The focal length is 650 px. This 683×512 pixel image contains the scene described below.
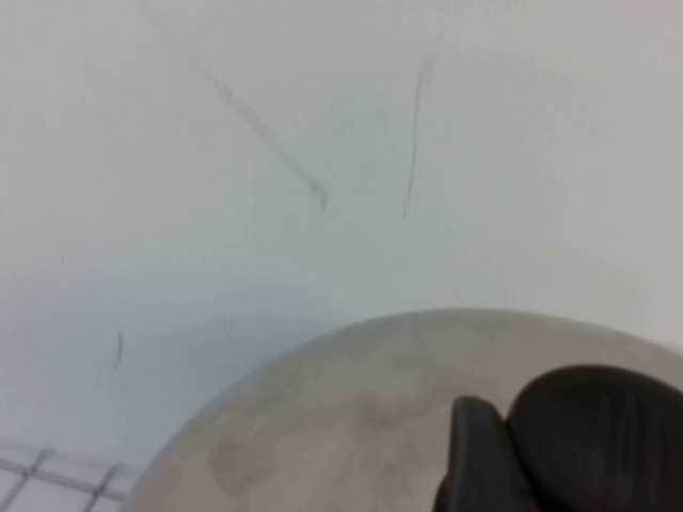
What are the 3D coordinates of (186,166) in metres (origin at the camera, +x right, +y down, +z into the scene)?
(-0.068, -0.045, 0.286)

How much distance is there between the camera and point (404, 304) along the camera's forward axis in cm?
29.5

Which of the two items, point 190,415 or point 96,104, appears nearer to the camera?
point 96,104

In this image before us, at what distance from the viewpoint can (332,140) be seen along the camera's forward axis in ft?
0.856

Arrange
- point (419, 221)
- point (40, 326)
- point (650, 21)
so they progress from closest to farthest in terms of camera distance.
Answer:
1. point (650, 21)
2. point (419, 221)
3. point (40, 326)

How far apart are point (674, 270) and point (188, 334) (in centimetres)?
22.9

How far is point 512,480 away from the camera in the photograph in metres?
0.087

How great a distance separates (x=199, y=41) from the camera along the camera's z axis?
255 mm

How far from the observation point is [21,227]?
1.095ft

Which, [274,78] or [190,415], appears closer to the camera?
[274,78]

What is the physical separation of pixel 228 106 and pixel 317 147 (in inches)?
1.58

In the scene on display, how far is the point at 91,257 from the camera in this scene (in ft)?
1.086

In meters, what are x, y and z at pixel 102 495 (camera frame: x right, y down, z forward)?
(-0.138, 0.132, 0.382)

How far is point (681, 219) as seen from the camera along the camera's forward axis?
0.236m

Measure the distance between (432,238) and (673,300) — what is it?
0.313 feet

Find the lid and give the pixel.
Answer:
(352, 427)

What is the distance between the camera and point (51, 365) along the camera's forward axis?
1.281 ft

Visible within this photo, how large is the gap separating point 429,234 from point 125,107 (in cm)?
14.0
